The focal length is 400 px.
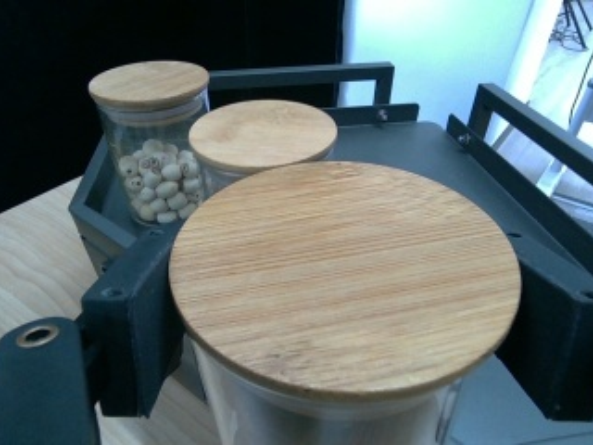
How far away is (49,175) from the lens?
109.7cm

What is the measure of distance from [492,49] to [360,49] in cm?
48.6

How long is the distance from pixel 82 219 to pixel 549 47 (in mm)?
3548

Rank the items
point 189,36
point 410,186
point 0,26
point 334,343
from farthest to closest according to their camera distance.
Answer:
point 189,36 > point 0,26 > point 410,186 > point 334,343

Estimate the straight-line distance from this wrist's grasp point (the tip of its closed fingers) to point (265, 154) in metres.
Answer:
0.052

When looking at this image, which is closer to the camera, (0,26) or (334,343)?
(334,343)

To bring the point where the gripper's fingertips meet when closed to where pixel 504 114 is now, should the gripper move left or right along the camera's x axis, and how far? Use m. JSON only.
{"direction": "right", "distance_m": 0.126}

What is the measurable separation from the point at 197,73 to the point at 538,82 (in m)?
2.684

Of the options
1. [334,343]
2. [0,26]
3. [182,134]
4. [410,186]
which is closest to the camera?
[334,343]

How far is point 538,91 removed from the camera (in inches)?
88.27

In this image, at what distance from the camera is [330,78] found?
1.041 feet

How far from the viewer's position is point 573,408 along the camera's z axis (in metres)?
0.065

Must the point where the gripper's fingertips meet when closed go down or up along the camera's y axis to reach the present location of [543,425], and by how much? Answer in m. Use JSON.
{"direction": "down", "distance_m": 0.066}

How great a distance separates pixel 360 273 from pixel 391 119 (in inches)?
12.00

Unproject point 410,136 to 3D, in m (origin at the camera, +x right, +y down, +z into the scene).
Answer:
(0.092, -0.070, 0.328)

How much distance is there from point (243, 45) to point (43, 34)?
634mm

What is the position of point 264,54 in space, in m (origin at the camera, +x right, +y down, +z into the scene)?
(-0.113, -0.583, 1.404)

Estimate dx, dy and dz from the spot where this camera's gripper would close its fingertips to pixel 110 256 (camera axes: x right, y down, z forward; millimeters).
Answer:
(-109, 12, 105)

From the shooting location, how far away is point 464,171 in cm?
28.6

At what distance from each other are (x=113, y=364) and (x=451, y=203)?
0.062 m

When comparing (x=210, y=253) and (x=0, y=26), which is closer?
(x=210, y=253)

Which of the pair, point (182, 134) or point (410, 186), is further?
point (182, 134)

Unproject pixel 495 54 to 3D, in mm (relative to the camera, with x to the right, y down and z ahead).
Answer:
(670, -564, 1360)

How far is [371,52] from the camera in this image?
5.213 ft

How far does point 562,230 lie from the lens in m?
0.220

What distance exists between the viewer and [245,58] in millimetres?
1431

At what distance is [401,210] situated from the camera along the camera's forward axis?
0.070 meters
